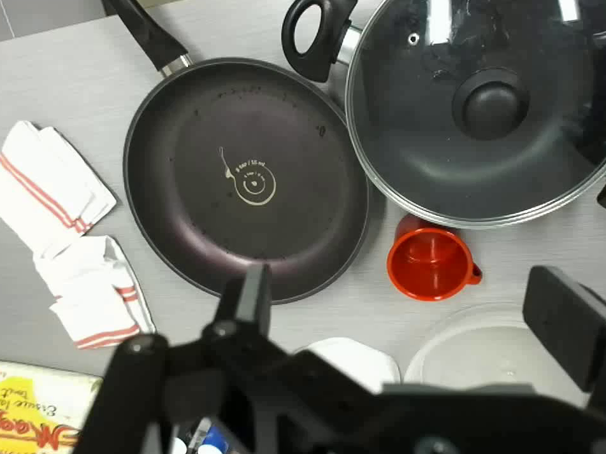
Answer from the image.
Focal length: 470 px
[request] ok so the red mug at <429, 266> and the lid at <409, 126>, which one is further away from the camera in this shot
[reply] the red mug
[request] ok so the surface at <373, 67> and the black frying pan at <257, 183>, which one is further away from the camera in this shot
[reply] the black frying pan at <257, 183>
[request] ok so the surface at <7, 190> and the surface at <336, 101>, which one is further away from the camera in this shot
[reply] the surface at <7, 190>
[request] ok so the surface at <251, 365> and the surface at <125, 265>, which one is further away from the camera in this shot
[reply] the surface at <125, 265>
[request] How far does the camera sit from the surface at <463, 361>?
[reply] 0.636 m
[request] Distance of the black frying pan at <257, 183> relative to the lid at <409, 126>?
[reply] 0.228 m
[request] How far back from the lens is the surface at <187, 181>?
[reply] 0.638 m
